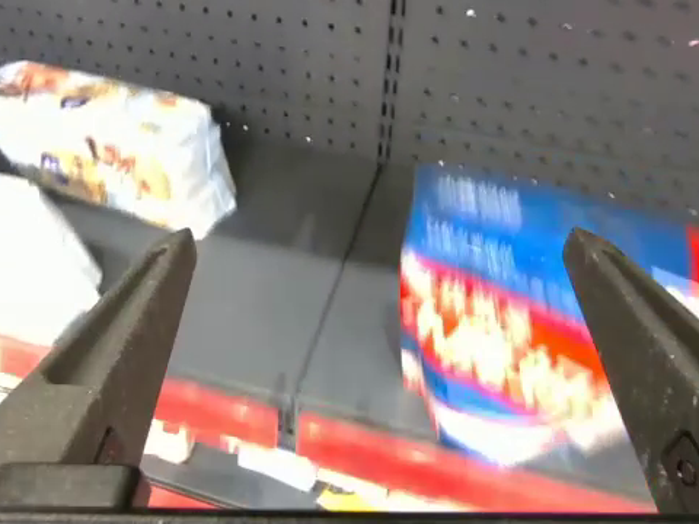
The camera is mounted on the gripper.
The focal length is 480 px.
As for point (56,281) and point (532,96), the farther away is point (532,96).
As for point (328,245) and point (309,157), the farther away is point (309,157).
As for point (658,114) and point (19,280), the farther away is point (658,114).
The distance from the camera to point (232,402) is 33.1 cm.
